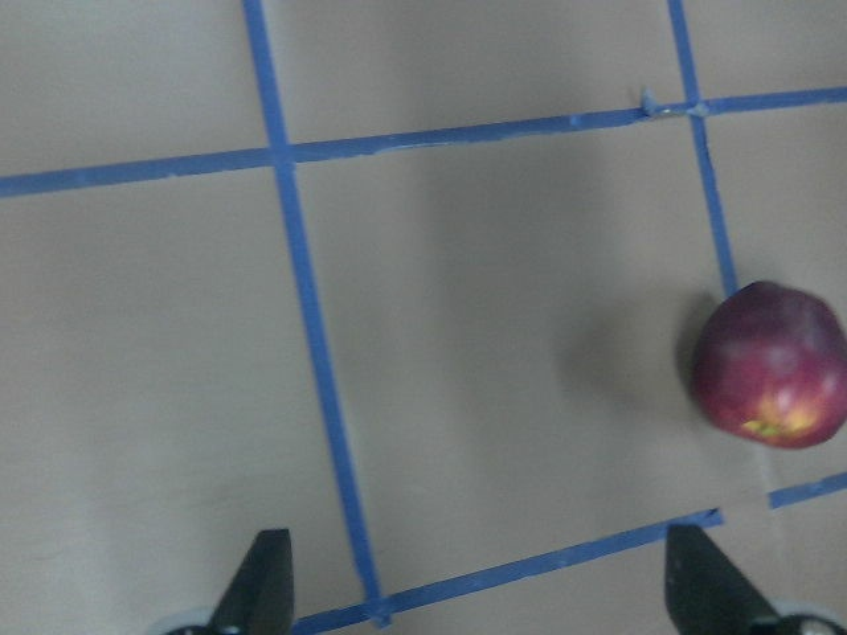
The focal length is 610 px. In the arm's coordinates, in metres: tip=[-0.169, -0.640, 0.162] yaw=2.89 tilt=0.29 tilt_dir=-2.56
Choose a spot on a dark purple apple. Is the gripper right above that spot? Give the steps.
Dark purple apple: at (769, 377)
Going straight down, the gripper lands at: (393, 461)
Offset right in the picture ≈ 0.188 m
Offset up in the picture ≈ 0.039 m
Picture right, in the arm's axes = (cos(yaw), sin(yaw)) = (cos(2.89), sin(2.89)) = (-0.969, 0.249)
Picture up, in the arm's axes = (-sin(yaw), cos(yaw)) = (-0.249, -0.969)
Move = offset right × picture right + offset up × picture up = 0.188 × (-0.969, 0.249) + 0.039 × (-0.249, -0.969) = (-0.192, 0.009) m
Target = tip + move = (-0.169, -0.640) + (-0.192, 0.009) = (-0.361, -0.631) m
Length of the move = √((-0.192)² + 0.009²) = 0.192 m
Lined up (within 0.02 m)? 0.192 ≥ 0.02, so no
